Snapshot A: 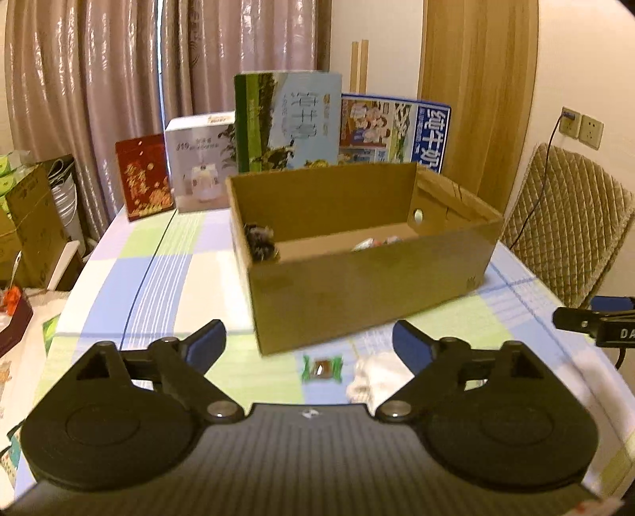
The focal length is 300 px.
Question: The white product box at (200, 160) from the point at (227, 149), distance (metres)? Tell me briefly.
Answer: Roughly 0.057m in a straight line.

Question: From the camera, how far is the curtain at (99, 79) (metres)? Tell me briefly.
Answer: The curtain at (99, 79) sits about 0.982m away.

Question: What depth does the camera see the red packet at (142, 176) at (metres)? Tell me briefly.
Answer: The camera is 0.510m from the red packet at (142, 176).

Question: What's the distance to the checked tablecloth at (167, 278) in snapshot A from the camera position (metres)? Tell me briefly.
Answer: Maybe 0.416m.

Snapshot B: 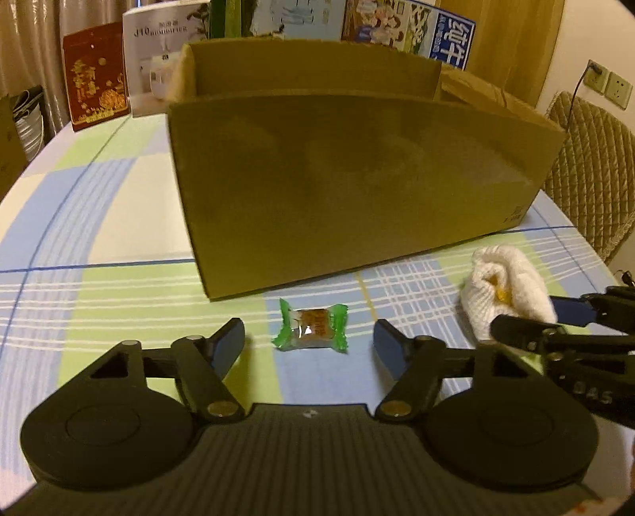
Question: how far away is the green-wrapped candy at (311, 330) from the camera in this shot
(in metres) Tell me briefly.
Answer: Roughly 0.168m.

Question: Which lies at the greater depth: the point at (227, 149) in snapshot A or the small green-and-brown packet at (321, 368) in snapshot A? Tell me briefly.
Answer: the point at (227, 149) in snapshot A

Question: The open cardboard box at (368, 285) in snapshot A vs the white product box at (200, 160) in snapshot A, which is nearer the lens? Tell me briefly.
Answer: I'd say the open cardboard box.

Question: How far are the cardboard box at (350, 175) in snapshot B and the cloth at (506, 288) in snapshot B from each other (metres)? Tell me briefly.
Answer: They're about 0.120m apart.

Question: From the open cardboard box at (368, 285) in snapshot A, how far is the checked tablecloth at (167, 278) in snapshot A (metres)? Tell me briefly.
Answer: About 0.303m.

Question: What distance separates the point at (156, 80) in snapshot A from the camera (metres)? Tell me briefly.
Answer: That's 1.089m.

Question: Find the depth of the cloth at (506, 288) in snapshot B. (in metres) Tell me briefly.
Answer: Maybe 0.155m.

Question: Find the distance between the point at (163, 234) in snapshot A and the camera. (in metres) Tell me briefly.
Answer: Maybe 0.513m.

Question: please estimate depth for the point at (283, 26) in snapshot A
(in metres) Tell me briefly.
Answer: The camera is 1.144m from the point at (283, 26) in snapshot A.

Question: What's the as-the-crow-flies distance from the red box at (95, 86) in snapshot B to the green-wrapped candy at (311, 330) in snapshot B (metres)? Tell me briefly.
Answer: They're about 0.486m apart.

